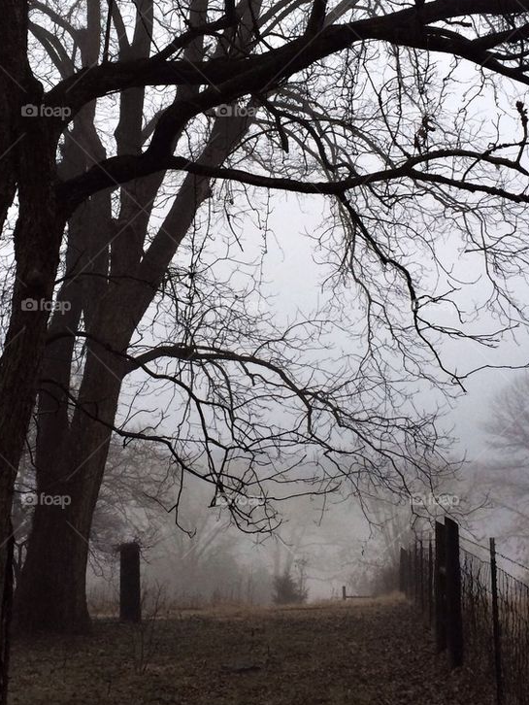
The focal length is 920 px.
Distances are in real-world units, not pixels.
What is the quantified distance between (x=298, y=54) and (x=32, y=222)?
194 centimetres

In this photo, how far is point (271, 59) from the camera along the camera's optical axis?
5227 millimetres

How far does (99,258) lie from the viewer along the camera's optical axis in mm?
13131

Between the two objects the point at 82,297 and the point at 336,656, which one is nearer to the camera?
the point at 336,656

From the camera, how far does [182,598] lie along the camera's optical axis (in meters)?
24.2

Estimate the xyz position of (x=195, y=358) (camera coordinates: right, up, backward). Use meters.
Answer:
(-0.73, -0.06, -9.68)

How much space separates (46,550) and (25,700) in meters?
4.23

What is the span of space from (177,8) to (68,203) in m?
1.46

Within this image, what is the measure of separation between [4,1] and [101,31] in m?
8.71

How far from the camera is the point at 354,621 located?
578 inches

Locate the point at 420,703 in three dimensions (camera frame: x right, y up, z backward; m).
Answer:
(1.29, -2.89, -8.12)

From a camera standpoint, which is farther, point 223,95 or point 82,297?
point 82,297

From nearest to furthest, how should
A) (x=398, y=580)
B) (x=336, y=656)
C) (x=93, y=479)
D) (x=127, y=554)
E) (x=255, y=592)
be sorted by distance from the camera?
1. (x=336, y=656)
2. (x=93, y=479)
3. (x=127, y=554)
4. (x=398, y=580)
5. (x=255, y=592)

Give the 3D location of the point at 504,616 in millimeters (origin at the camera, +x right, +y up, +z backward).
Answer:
(2295, -2507, -9338)

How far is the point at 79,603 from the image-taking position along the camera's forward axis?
12764 millimetres

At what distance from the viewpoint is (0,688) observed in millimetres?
5731

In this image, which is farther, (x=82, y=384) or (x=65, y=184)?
(x=82, y=384)

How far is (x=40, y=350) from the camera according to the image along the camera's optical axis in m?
5.67

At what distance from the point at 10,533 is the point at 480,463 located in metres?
47.5

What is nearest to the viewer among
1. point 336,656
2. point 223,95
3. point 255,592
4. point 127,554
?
point 223,95

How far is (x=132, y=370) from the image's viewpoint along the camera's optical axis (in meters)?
12.4

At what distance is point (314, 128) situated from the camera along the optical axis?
665cm

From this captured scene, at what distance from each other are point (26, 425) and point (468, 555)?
520 cm
